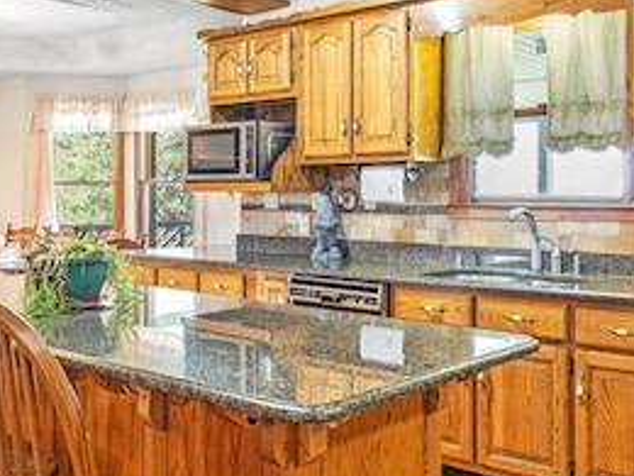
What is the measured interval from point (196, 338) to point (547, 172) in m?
2.29

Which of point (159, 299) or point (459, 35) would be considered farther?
point (459, 35)

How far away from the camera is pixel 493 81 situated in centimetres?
386

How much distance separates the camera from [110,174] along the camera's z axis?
7856 millimetres

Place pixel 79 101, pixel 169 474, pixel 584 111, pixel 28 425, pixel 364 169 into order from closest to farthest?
pixel 28 425 → pixel 169 474 → pixel 584 111 → pixel 364 169 → pixel 79 101

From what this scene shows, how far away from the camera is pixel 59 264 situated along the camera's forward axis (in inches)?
102

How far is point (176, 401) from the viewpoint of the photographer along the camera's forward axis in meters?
2.09

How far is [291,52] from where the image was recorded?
4494 millimetres

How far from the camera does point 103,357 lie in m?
1.91

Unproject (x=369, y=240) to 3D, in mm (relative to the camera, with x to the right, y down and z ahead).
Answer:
(287, 9, 4546)

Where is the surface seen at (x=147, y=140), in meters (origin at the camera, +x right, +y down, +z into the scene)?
(-1.52, -0.89, 7.71)

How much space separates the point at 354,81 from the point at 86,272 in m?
2.00

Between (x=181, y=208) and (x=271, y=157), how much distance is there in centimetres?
307

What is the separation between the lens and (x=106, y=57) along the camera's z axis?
6983mm

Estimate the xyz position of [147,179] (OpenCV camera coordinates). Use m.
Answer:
(-1.52, -0.54, 7.71)

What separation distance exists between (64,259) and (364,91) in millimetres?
2010

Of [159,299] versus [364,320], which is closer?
[364,320]

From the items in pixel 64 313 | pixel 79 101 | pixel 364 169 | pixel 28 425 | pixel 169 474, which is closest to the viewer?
pixel 28 425

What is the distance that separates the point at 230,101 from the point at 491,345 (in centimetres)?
313

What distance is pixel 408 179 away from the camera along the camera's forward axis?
172 inches

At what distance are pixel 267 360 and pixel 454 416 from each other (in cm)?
179

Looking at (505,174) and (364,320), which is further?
(505,174)

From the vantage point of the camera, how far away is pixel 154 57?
6885 millimetres
